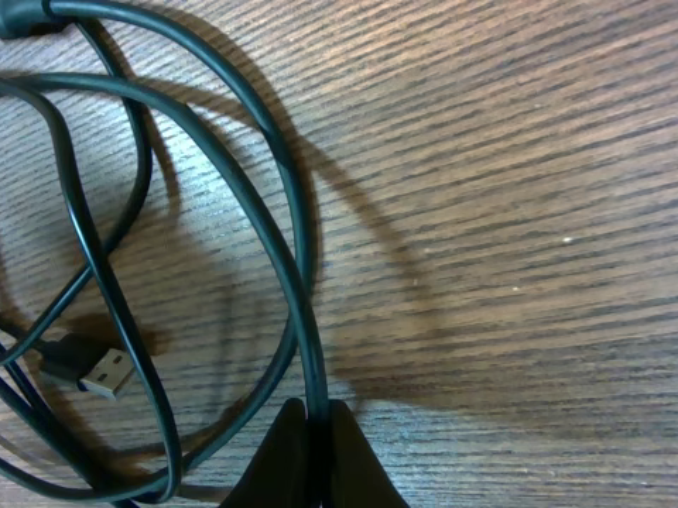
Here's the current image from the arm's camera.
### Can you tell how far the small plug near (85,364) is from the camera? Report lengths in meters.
0.127 m

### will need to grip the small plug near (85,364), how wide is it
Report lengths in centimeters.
1.3 cm

